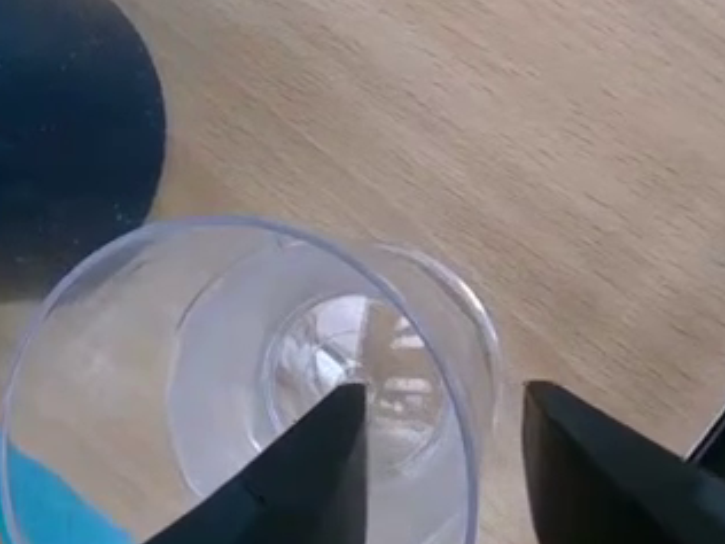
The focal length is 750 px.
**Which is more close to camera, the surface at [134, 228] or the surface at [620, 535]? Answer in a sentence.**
The nearer one is the surface at [620, 535].

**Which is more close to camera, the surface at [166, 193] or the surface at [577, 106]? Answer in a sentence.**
The nearer one is the surface at [577, 106].

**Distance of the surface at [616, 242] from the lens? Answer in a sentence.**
The surface at [616, 242] sits about 0.167 metres away.

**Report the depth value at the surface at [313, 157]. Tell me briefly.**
Maybe 0.185 metres.

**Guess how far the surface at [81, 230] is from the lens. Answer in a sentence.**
It's 0.171 metres away.

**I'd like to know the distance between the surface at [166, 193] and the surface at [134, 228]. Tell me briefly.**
roughly 0.012 metres

